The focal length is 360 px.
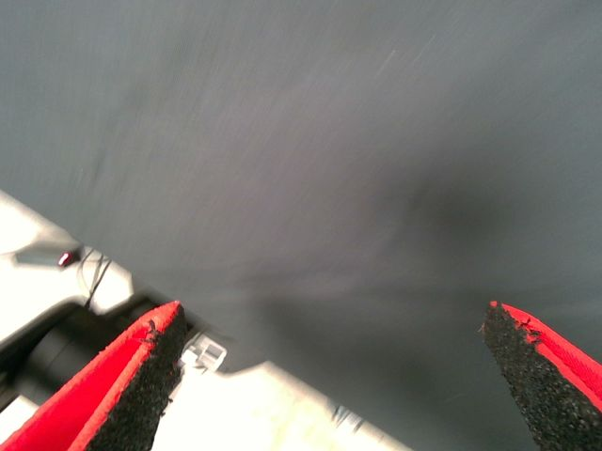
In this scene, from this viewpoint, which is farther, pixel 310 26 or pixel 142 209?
pixel 142 209

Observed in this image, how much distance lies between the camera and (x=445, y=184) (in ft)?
0.402

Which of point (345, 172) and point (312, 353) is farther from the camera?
point (312, 353)

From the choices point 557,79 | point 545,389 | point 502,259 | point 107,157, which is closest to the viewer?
point 545,389

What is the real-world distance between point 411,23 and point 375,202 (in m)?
0.057

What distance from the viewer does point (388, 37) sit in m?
0.112

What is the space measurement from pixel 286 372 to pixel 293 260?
5.6 cm

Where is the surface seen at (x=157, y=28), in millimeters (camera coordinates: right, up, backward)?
(-52, 72, -127)

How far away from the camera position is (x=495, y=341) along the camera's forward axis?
0.099 meters

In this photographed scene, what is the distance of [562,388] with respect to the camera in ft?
0.229

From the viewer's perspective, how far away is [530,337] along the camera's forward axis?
0.263 feet

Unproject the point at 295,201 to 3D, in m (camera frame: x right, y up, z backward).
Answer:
(-0.003, 0.012, -0.136)

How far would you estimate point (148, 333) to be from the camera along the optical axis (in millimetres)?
81

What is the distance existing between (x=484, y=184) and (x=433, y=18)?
54 mm

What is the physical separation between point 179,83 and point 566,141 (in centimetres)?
13.1

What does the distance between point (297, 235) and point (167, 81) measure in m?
0.075

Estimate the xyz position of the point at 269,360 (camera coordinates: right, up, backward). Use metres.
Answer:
(-0.015, -0.058, -0.164)

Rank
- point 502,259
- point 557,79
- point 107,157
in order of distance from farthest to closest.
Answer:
point 107,157 → point 502,259 → point 557,79

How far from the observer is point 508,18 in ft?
0.340

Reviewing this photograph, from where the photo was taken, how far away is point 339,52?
116 millimetres

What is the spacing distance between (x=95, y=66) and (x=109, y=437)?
133 mm

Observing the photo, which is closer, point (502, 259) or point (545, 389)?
point (545, 389)

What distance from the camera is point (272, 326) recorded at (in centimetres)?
15.7
